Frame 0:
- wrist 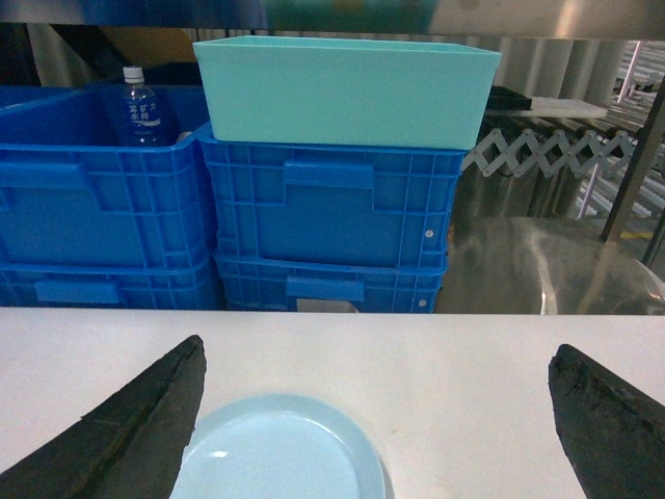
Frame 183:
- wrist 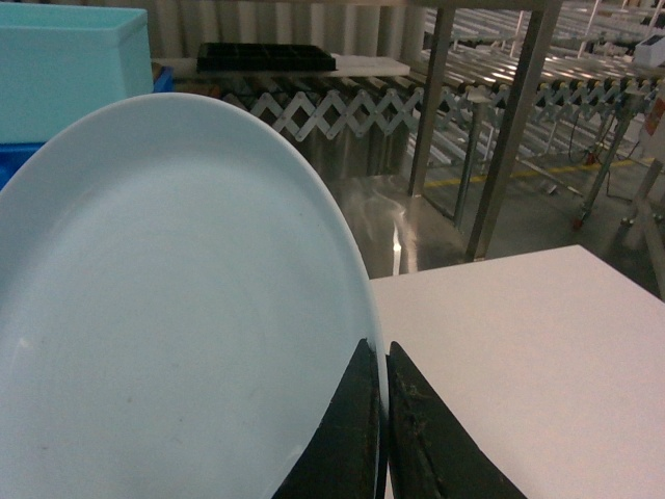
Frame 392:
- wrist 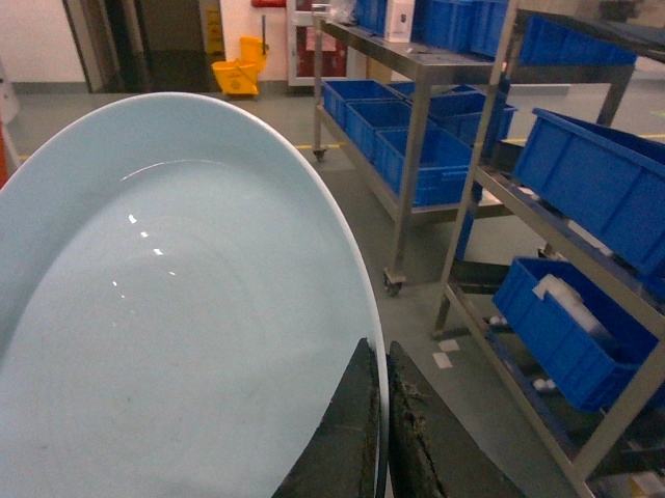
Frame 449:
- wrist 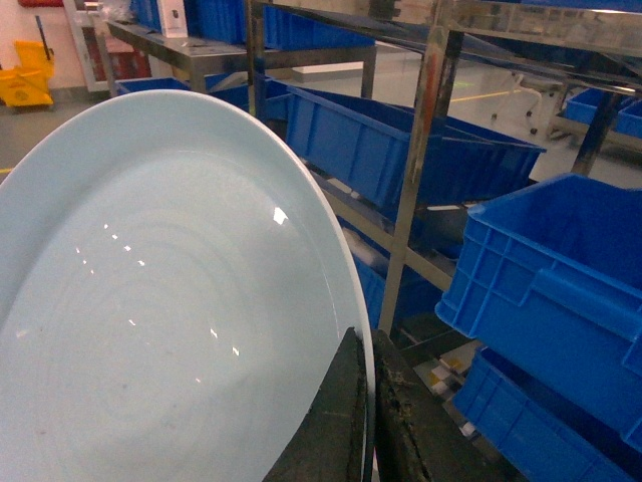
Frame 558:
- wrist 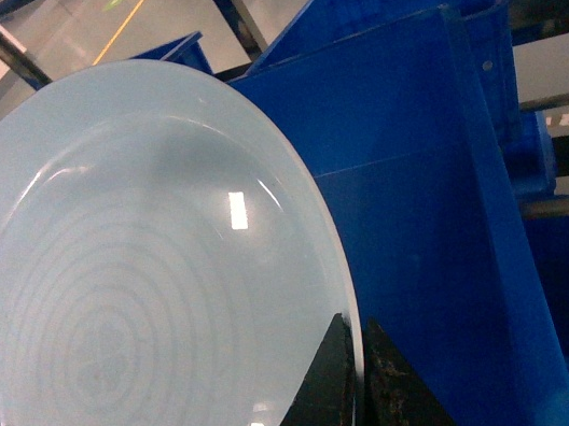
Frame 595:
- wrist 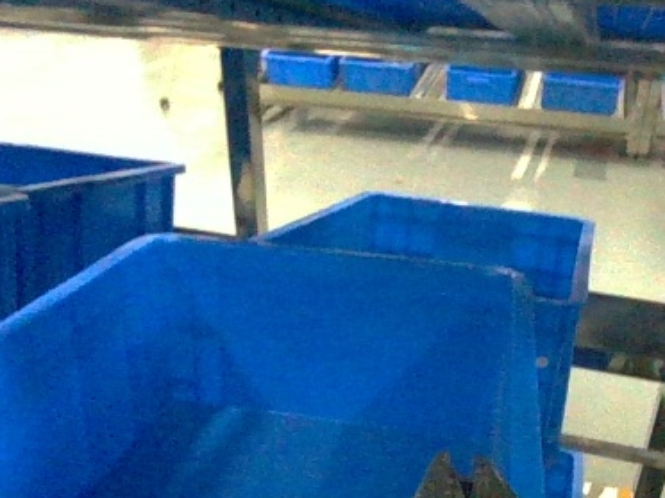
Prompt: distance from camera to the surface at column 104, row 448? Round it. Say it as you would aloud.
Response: Fifty-six centimetres.

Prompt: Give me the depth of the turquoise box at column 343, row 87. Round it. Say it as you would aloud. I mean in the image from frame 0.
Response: Forty-four centimetres.

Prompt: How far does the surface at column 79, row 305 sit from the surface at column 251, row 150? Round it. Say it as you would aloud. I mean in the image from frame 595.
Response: Sixty-two centimetres.

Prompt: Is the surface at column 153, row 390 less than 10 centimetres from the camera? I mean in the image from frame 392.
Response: No.

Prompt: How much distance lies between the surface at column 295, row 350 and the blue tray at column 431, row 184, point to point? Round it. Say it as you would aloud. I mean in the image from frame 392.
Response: One hundred forty-seven centimetres.

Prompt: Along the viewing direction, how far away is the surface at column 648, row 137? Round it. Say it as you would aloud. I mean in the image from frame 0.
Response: One hundred thirteen centimetres.

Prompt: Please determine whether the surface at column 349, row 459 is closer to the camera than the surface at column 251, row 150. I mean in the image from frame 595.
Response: Yes.

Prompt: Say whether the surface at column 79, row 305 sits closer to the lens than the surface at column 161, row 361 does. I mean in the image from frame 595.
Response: Yes.

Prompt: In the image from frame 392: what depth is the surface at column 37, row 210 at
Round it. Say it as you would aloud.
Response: Fifteen centimetres.

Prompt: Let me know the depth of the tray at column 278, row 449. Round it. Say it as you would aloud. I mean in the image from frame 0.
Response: Thirty-six centimetres.

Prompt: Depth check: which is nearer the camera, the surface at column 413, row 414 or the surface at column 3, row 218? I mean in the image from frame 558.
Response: The surface at column 413, row 414.

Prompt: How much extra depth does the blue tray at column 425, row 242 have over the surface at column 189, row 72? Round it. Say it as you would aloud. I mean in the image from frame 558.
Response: Thirty-one centimetres.

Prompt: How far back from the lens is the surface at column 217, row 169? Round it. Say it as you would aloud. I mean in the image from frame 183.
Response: Thirteen centimetres.

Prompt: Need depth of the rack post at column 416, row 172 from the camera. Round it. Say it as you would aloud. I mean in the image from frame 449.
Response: Seventy-two centimetres.

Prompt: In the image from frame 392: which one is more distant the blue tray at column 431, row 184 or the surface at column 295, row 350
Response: The blue tray at column 431, row 184.

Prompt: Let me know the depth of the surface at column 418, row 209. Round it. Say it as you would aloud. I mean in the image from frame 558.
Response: Forty-six centimetres.

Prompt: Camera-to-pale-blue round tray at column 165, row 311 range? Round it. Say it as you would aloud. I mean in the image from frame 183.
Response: Fourteen centimetres.

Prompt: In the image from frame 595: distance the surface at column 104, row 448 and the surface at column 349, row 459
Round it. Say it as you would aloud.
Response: Nineteen centimetres.

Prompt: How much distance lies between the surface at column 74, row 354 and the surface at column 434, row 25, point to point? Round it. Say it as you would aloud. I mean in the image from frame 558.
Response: Forty-two centimetres.

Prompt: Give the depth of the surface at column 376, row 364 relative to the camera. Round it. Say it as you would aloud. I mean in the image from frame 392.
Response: Nine centimetres.

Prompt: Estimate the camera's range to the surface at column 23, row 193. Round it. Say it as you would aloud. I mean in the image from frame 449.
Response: Fourteen centimetres.

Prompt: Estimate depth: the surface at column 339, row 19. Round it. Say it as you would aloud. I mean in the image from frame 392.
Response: Two hundred sixteen centimetres.

